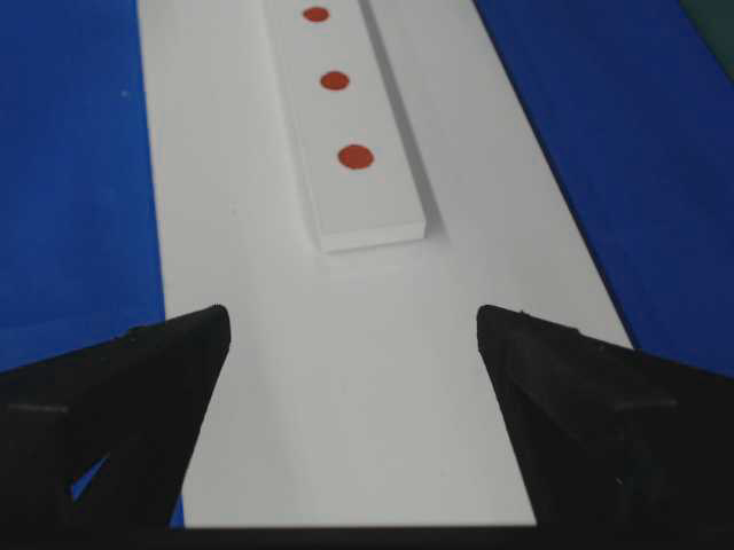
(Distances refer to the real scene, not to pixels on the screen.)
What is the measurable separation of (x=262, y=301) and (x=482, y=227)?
0.405 feet

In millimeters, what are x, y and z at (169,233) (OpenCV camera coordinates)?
(-102, -28, 393)

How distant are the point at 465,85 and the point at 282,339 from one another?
20.6 cm

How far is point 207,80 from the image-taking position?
1.503 feet

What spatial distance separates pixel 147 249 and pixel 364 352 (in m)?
0.129

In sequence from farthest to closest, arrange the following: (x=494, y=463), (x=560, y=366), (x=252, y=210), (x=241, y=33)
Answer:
(x=241, y=33) > (x=252, y=210) > (x=494, y=463) > (x=560, y=366)

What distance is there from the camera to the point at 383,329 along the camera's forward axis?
0.363 metres

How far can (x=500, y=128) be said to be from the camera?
43.7 cm

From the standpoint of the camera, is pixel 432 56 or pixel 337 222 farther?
pixel 432 56

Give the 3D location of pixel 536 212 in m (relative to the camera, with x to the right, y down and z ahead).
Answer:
(0.094, -0.040, 0.404)

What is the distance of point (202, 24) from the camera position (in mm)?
490

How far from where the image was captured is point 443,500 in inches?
12.49

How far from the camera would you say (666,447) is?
0.082 meters

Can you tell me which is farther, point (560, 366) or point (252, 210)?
point (252, 210)

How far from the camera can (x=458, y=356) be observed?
0.356 metres

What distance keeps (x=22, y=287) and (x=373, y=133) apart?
20.2cm

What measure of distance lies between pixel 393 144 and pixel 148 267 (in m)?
0.148

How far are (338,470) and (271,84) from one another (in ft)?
0.814

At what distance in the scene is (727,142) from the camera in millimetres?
444

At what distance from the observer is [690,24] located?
0.511 m

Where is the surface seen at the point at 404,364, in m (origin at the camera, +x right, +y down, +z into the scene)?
(0.020, 0.038, 0.353)

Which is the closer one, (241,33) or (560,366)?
(560,366)

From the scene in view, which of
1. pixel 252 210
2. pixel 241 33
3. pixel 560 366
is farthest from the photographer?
pixel 241 33
